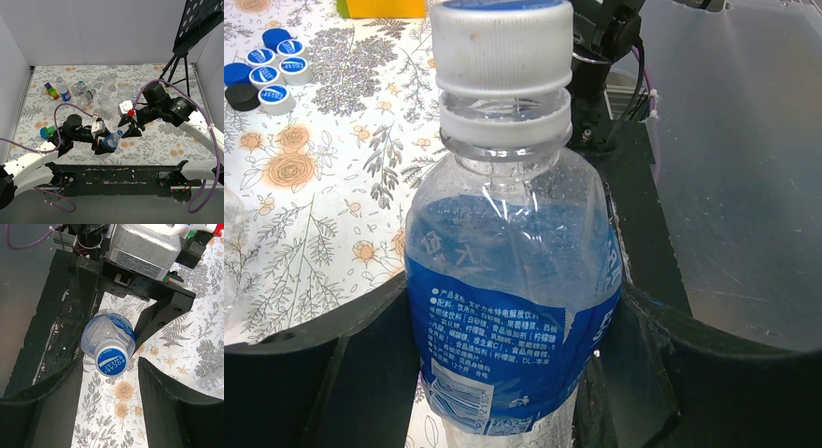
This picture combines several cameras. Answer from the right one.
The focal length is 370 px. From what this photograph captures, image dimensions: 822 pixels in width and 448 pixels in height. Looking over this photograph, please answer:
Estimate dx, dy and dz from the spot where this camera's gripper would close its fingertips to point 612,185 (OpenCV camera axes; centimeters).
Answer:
(10.7, -6.4, 24.7)

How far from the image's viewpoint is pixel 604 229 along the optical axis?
0.330ft

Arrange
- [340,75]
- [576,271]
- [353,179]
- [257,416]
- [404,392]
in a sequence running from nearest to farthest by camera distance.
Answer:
1. [257,416]
2. [576,271]
3. [404,392]
4. [353,179]
5. [340,75]

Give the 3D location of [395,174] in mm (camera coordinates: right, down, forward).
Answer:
(-119, -53, 364)

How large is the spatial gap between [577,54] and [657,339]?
37.8cm

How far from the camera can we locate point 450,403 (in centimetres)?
11.6

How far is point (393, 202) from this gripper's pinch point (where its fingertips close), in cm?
23.3

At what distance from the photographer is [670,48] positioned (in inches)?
21.20

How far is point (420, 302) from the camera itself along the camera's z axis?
103 millimetres

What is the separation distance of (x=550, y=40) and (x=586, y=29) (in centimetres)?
32.7

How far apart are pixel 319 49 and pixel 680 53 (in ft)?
1.612

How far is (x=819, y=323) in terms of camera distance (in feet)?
1.144

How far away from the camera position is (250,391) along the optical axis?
5.2 centimetres

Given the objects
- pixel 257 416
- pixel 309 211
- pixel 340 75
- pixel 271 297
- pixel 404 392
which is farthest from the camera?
pixel 340 75

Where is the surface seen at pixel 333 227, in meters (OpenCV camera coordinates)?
(-0.163, 0.001, 0.327)

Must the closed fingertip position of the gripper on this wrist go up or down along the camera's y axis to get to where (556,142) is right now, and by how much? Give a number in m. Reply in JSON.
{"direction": "up", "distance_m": 0.037}

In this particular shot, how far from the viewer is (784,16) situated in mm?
634

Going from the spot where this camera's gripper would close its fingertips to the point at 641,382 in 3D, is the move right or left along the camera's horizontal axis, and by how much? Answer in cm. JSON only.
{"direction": "right", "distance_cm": 3.2}

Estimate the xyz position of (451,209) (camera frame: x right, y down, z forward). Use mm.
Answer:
(-16, -4, 90)

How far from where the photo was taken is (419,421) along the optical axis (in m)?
0.263

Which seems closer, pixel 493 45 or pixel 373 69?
pixel 493 45

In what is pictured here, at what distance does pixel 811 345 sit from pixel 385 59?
546mm

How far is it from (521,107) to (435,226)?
0.038 metres

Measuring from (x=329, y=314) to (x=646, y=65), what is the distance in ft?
1.772

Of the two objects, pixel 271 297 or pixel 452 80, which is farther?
pixel 271 297

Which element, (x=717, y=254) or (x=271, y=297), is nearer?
(x=271, y=297)

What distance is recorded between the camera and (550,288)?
0.297 feet
